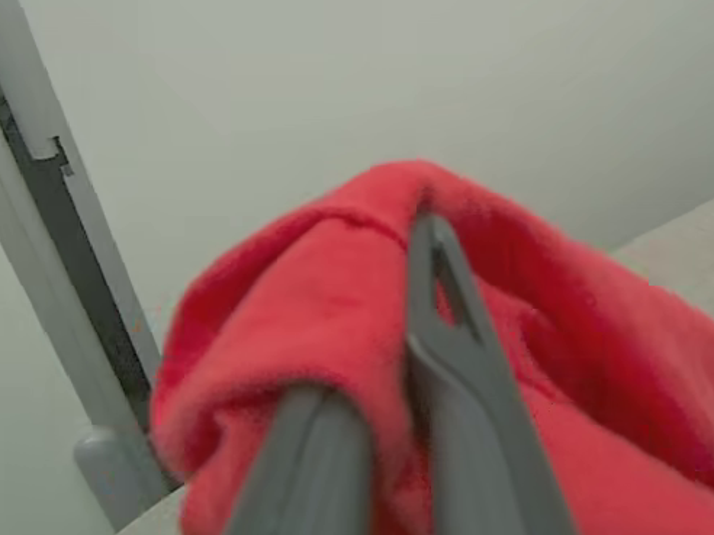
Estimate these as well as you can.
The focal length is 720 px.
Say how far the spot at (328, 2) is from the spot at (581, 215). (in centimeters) 42.4
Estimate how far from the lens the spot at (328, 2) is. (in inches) 23.5
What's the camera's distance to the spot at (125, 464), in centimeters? 68.3
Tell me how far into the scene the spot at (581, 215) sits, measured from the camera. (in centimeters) 84.8
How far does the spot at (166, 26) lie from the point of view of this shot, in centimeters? 55.0
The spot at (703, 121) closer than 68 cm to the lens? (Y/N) N
